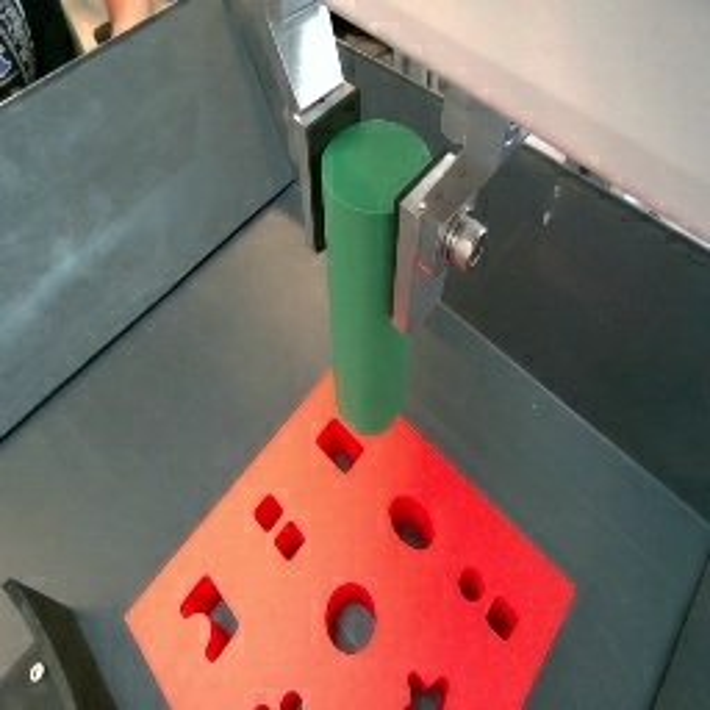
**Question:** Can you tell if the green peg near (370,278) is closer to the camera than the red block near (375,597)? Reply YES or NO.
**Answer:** YES.

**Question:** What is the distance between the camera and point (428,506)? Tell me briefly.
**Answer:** Point (428,506) sits about 33.2 centimeters away.

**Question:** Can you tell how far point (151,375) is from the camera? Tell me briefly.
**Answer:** 46.2 centimeters from the camera.

